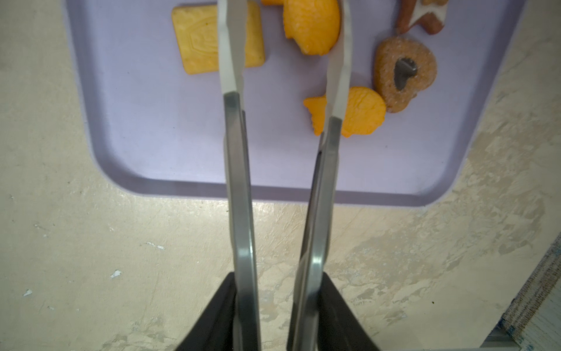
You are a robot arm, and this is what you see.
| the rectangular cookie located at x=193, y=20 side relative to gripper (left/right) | left |
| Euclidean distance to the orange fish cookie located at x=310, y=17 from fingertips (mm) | 143 |
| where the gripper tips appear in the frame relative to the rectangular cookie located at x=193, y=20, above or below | below |
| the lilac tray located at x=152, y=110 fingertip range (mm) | 147 |
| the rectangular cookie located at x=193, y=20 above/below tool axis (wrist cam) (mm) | up 114 |
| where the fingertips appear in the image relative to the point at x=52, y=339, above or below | above |
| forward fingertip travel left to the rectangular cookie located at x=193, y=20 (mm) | 95 |
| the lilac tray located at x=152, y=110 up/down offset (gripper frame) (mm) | up 61 |
